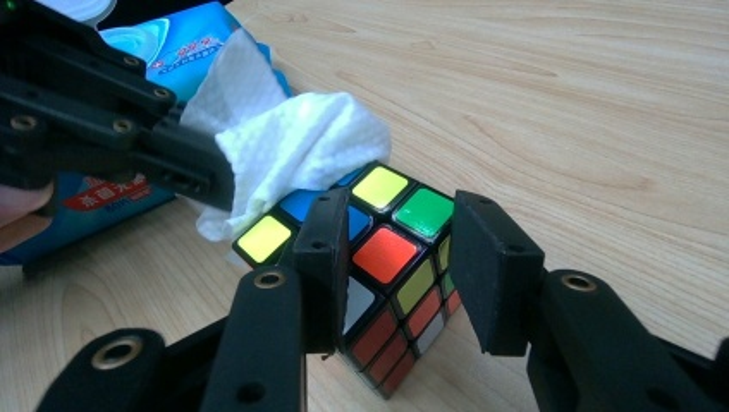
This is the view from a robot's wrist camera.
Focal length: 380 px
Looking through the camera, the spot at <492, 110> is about 8.6 in away.
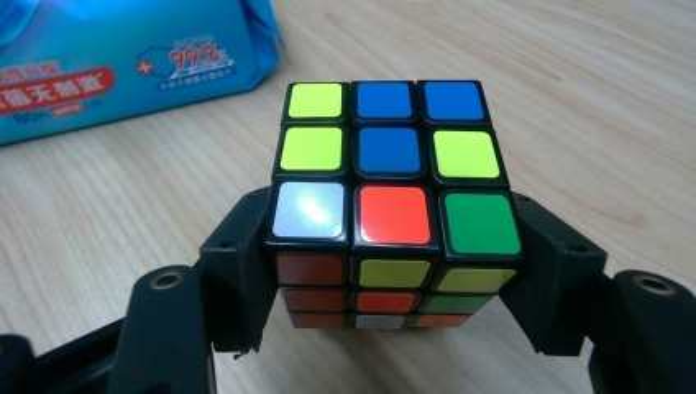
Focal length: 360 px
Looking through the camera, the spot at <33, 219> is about 6.1 in away.
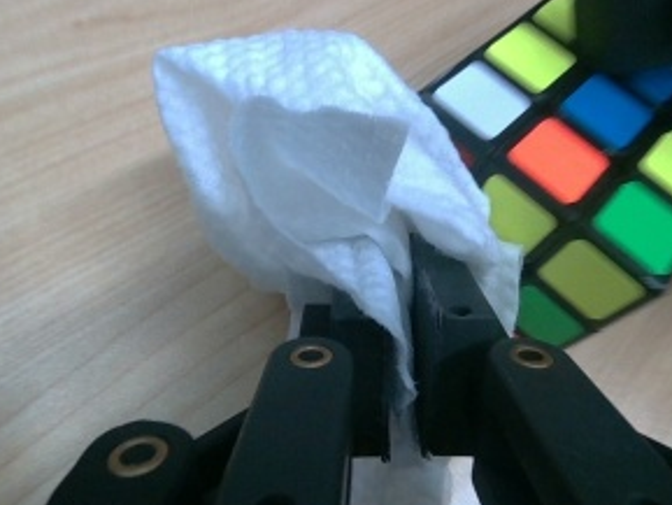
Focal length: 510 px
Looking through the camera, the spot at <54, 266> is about 5.0 in away.
